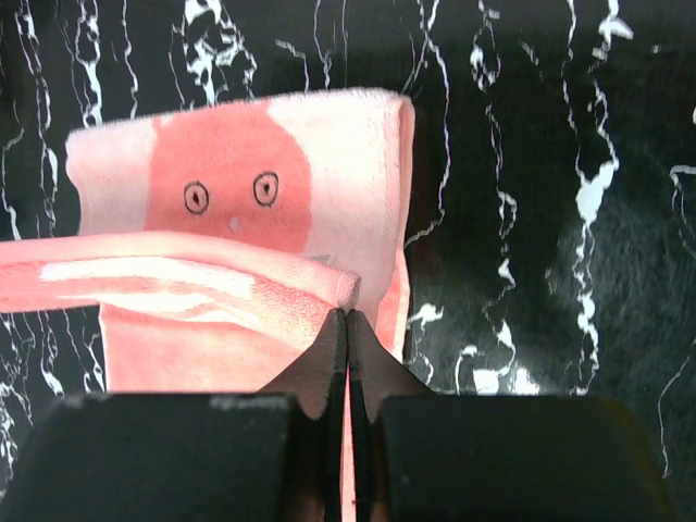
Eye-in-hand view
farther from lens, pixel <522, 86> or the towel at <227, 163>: The towel at <227, 163>
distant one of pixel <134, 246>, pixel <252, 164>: Pixel <252, 164>
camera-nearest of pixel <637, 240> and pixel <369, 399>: Pixel <369, 399>
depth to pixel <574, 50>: 7.4 inches
